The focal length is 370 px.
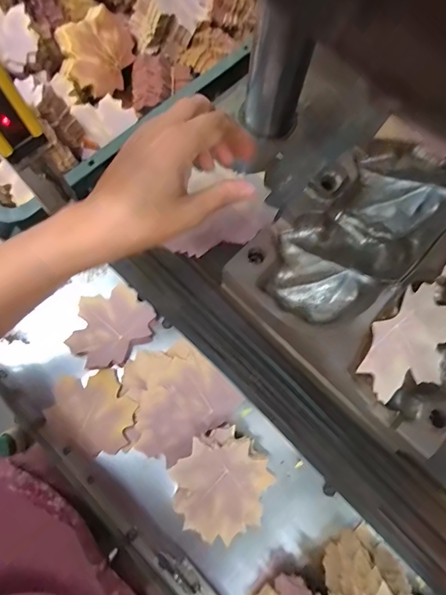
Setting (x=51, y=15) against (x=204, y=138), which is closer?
(x=204, y=138)

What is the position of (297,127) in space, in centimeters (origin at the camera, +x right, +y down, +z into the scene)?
(7.5, -17.2, 37.2)

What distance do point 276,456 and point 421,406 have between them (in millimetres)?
200

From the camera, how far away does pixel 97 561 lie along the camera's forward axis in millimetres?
343

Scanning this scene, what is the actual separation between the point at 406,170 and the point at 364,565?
1.158 ft

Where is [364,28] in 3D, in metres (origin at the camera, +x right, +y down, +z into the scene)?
(0.027, -0.052, 0.070)

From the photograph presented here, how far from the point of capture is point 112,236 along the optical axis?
0.762ft

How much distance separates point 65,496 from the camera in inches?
15.45

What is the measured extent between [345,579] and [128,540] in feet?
0.69

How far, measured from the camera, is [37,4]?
0.49 metres

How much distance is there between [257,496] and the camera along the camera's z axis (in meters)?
0.34

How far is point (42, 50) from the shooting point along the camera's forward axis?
0.49 m

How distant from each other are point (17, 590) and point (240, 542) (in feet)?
0.72

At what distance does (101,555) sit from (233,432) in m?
0.17

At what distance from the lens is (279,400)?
364 millimetres

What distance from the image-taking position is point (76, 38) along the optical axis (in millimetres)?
470

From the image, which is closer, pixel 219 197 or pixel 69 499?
pixel 219 197

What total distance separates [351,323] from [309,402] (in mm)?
149

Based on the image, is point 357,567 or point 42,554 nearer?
point 42,554

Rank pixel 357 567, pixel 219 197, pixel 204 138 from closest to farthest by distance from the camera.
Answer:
1. pixel 204 138
2. pixel 219 197
3. pixel 357 567

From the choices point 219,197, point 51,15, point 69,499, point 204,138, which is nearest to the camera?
point 204,138

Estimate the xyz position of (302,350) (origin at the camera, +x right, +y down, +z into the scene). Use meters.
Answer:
(0.052, 0.034, 0.240)

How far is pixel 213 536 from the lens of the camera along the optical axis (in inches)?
12.81
